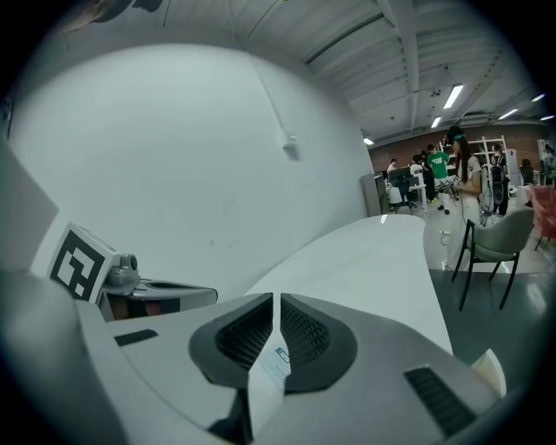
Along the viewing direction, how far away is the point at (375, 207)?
I'd estimate 1235 mm.
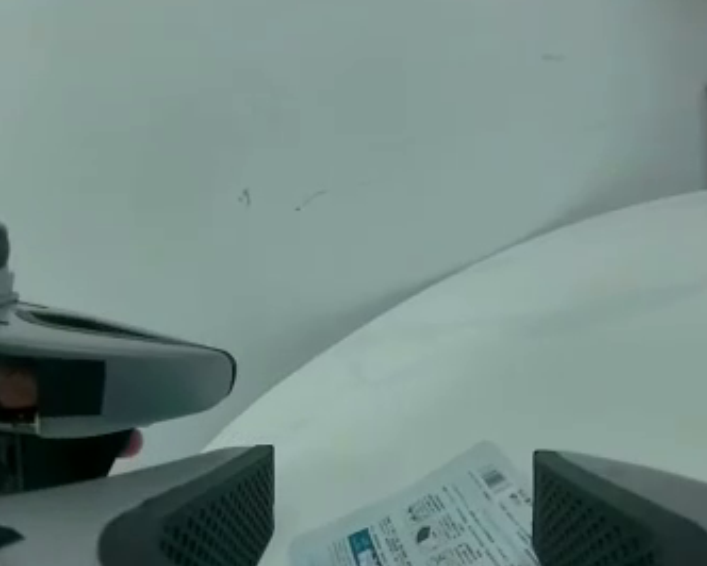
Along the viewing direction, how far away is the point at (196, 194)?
I'd estimate 379 mm.
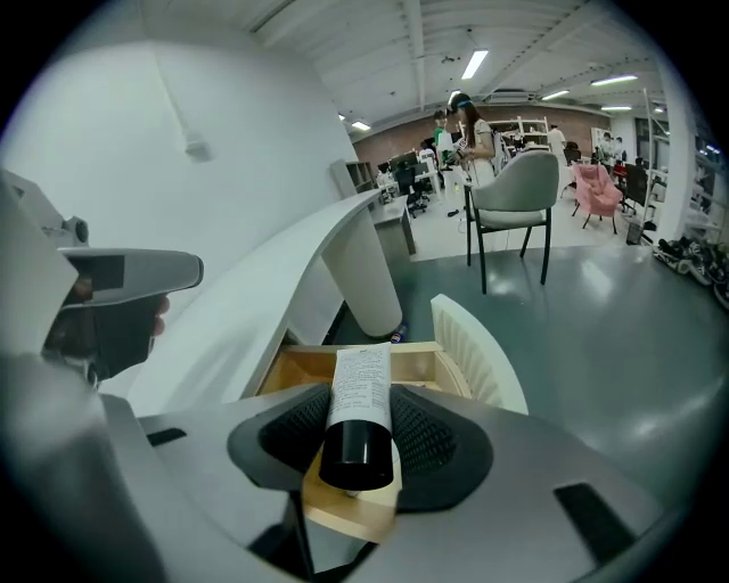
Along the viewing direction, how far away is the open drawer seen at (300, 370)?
I'd estimate 314 mm.
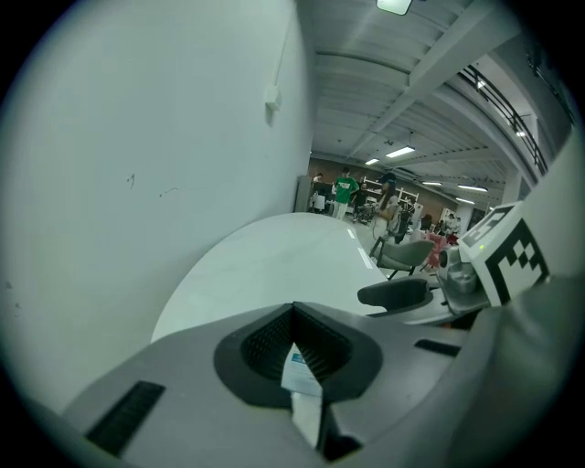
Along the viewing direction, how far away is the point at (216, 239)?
I'd estimate 414 mm.
